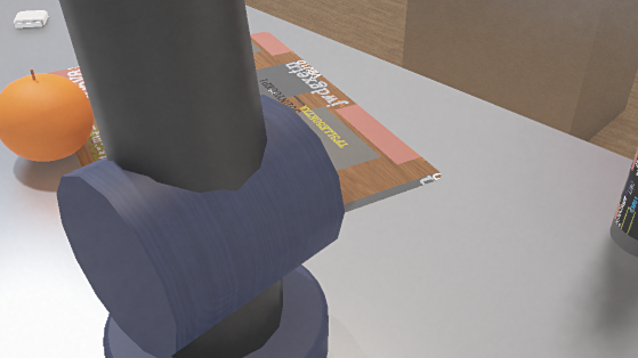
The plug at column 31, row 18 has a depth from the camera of 33.1 in.
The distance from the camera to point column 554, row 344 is 16.0 in.
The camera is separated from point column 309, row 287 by 15.9 in.
